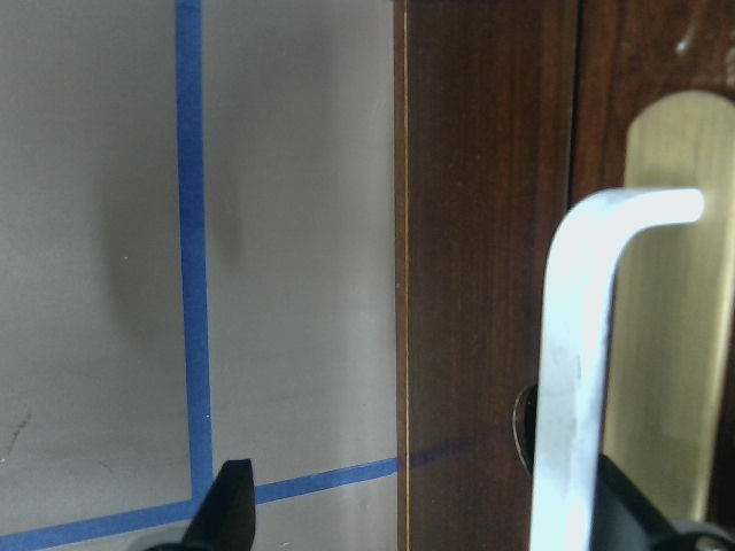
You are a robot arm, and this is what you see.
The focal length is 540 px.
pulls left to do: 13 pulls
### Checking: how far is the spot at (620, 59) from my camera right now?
13.9 cm

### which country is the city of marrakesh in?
morocco

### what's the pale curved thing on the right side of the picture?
it's a bent bar handle.

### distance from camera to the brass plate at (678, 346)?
12.7 cm

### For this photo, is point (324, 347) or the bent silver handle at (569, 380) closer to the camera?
the bent silver handle at (569, 380)

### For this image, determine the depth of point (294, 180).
25.1 cm

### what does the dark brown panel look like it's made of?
wood, or a wood veneer

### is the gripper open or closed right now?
open

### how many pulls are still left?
there are 13 pulls left to do.

